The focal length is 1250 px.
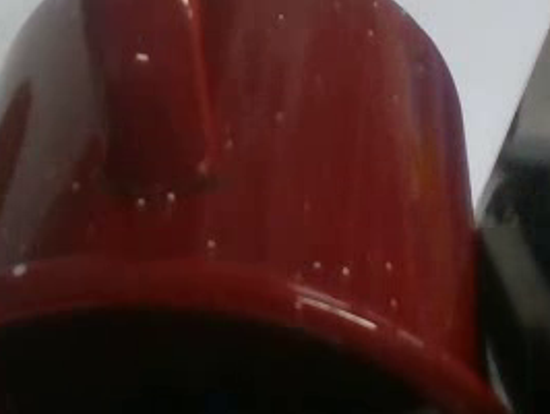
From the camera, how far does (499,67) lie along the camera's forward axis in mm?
455

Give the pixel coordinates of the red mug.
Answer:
(238, 201)

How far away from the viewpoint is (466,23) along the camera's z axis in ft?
1.486

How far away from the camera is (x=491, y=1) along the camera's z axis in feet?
1.493

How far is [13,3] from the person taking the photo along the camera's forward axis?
0.420 metres
